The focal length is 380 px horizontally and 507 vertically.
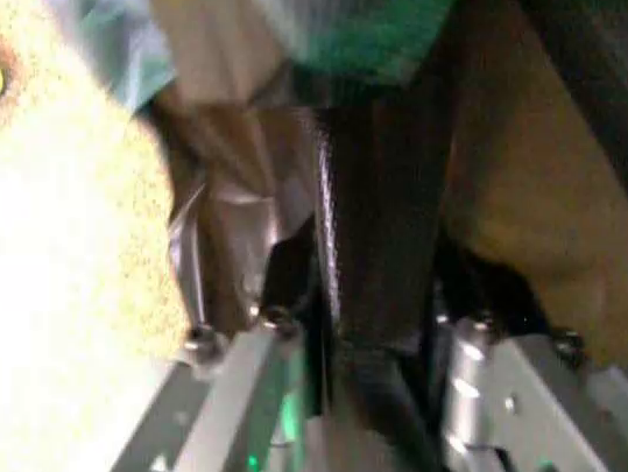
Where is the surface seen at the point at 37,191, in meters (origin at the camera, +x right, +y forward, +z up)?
(-0.222, 0.310, 0.027)

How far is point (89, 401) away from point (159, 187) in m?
0.140

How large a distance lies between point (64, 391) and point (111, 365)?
35 mm

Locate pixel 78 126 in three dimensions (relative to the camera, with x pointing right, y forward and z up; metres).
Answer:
(-0.198, 0.323, 0.069)

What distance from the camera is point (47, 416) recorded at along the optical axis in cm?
29.1

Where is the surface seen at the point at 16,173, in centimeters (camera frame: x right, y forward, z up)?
(-23.7, 30.8, 3.8)

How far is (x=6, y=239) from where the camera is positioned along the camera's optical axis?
11.83 inches

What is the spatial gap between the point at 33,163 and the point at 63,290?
82 mm

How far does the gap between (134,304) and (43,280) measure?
0.068 meters

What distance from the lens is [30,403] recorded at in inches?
11.41

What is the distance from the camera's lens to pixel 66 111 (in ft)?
1.058

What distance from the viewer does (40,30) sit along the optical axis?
1.066 feet

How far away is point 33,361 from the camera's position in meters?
0.294

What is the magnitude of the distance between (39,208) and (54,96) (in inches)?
2.84

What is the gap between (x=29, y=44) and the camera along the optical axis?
322mm

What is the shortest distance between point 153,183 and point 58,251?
82 millimetres

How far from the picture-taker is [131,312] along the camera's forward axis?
315 millimetres

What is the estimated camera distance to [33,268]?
0.992 feet
